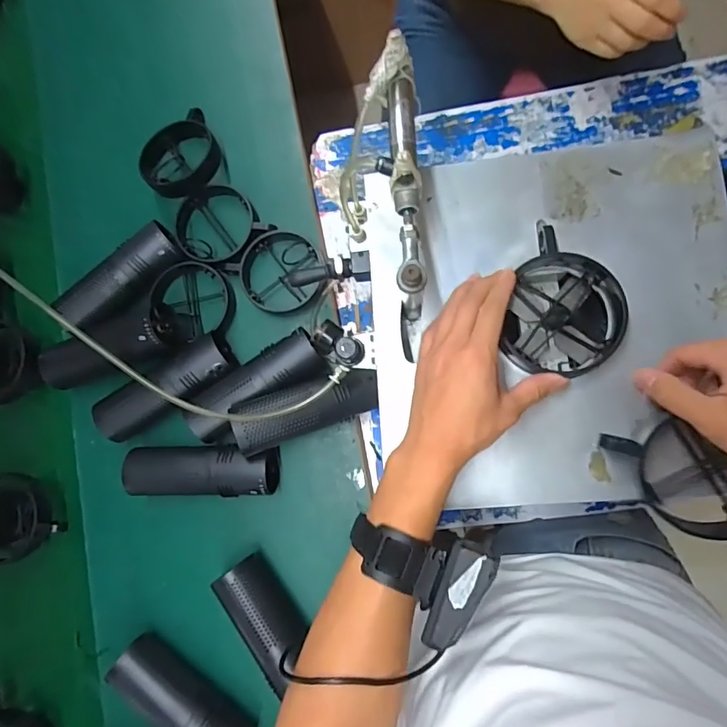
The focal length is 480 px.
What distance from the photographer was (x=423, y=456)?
1.107ft

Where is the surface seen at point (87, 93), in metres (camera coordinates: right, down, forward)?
(-0.394, -0.385, 0.683)

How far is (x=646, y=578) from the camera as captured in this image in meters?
0.412

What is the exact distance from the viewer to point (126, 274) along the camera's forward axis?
563 millimetres

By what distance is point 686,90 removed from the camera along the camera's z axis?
57.4 centimetres

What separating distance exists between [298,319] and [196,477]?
0.690 feet

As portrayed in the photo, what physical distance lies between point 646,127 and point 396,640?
62.5cm

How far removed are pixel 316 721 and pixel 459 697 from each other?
94 mm

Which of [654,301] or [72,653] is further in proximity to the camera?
[72,653]

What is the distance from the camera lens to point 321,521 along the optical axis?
1.762 ft

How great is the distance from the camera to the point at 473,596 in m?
0.312

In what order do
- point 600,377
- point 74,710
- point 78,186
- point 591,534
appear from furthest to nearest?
1. point 78,186
2. point 74,710
3. point 591,534
4. point 600,377

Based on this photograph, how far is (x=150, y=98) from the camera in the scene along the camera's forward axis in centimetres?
67.7

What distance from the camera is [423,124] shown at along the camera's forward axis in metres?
0.608

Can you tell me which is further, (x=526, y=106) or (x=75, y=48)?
(x=75, y=48)

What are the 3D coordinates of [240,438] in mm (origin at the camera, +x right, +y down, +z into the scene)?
(-123, 75, 478)

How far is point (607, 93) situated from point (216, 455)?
2.073 ft

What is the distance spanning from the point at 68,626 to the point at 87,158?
23.86 inches

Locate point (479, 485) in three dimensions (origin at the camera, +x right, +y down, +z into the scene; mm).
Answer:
(95, 100, 391)

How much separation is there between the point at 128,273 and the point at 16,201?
237 mm

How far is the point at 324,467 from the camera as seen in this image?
0.545 m

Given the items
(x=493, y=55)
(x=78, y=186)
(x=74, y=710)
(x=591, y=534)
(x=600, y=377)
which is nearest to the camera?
(x=600, y=377)

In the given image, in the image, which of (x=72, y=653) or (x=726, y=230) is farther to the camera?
(x=72, y=653)
